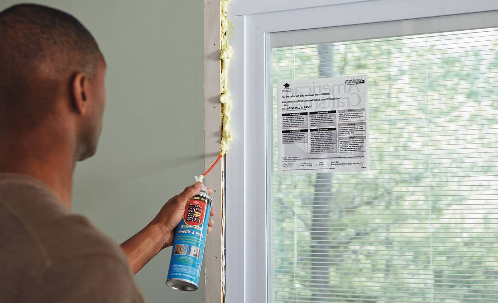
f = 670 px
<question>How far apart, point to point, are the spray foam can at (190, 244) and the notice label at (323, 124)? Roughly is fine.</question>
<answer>Approximately 0.5 m</answer>
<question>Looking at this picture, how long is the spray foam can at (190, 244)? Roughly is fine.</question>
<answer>Approximately 0.2 m</answer>
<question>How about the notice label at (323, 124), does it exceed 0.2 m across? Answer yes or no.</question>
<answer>Yes</answer>
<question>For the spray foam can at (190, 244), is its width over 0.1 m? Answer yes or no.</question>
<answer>No</answer>
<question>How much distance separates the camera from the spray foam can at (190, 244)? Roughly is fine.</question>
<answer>Approximately 1.4 m</answer>
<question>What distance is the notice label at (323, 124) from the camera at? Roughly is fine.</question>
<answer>Approximately 1.7 m</answer>
